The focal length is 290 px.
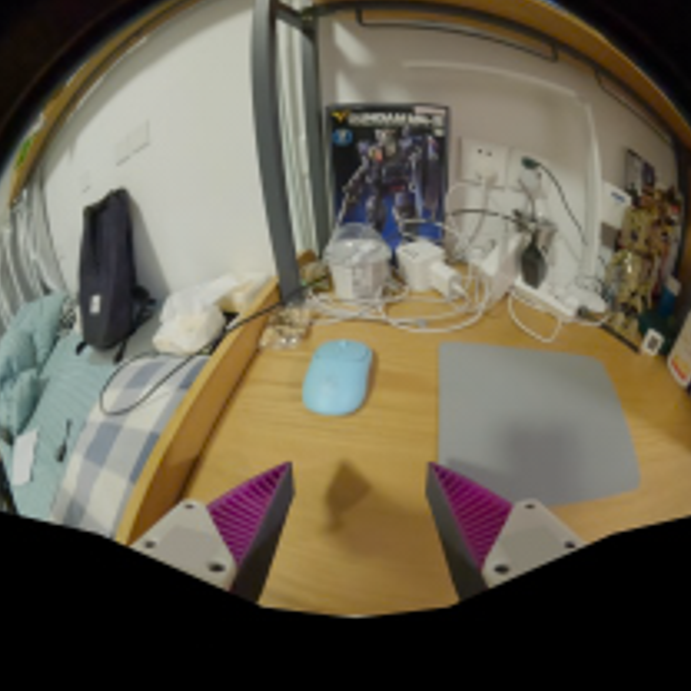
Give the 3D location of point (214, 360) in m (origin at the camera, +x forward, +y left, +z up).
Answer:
(0.300, 0.146, -0.016)

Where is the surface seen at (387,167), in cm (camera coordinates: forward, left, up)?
(39.3, -6.2, 28.1)

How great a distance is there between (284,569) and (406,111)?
56.7 cm

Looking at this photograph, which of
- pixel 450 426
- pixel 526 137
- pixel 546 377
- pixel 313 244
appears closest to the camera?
pixel 450 426

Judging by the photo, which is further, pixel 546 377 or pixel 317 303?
pixel 317 303

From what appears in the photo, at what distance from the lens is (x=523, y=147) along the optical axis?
1.151 ft

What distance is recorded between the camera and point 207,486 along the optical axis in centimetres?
23.2

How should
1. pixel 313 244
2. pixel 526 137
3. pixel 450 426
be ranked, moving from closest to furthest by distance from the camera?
1. pixel 450 426
2. pixel 526 137
3. pixel 313 244

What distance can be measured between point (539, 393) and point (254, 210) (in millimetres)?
632

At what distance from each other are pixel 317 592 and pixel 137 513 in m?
0.16

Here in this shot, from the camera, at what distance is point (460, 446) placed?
245mm

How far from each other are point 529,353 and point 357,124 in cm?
41.9

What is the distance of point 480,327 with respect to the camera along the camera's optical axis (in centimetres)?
37.5

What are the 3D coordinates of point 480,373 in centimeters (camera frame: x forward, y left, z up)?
(31.0, -15.5, -3.2)

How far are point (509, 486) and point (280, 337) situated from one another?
12.37 inches

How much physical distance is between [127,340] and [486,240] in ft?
3.12

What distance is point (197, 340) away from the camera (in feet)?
1.67

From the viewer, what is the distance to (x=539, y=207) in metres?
0.42

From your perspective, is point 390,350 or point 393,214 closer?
point 390,350

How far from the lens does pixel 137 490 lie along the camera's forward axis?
178 mm

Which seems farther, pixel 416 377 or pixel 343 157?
pixel 343 157

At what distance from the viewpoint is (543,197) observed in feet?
1.32

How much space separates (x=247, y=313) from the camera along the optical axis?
1.210 feet
